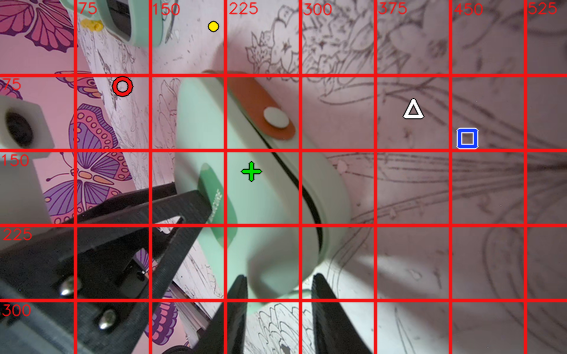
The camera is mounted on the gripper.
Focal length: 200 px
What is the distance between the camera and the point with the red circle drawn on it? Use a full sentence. In this image, the depth of the point with the red circle drawn on it is roughly 0.290 m.
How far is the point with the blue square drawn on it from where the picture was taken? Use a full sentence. The point with the blue square drawn on it appears at a camera distance of 0.055 m.
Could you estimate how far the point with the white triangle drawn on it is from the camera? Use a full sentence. The picture puts the point with the white triangle drawn on it at a depth of 0.062 m.
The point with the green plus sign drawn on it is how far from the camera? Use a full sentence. The picture puts the point with the green plus sign drawn on it at a depth of 0.080 m.
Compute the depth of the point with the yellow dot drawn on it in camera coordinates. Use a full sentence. The z-distance from the camera to the point with the yellow dot drawn on it is 0.115 m.
